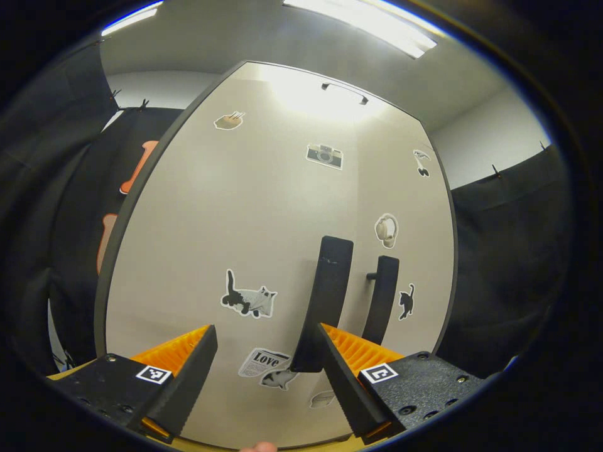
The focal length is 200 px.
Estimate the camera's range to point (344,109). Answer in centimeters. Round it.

Approximately 35 cm

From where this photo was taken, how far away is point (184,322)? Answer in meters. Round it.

Approximately 0.15 m

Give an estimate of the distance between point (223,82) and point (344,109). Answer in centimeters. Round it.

Approximately 25 cm

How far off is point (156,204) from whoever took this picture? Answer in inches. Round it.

Approximately 7 in

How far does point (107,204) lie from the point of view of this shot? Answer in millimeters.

Approximately 493 mm

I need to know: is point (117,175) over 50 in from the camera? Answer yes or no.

No

